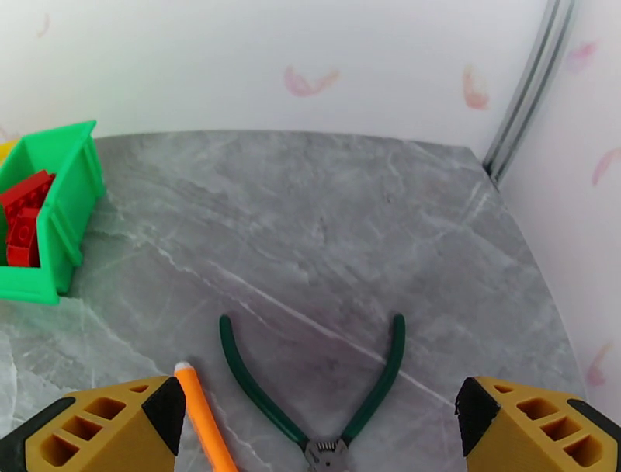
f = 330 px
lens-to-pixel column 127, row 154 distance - 34.3 centimeters
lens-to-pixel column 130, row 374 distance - 19.1 centimeters
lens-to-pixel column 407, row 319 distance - 25.6 centimeters
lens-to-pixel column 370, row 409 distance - 19.7 centimeters
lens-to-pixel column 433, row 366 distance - 23.1 centimeters
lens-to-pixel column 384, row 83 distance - 36.7 centimeters
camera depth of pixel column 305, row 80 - 35.6 centimeters
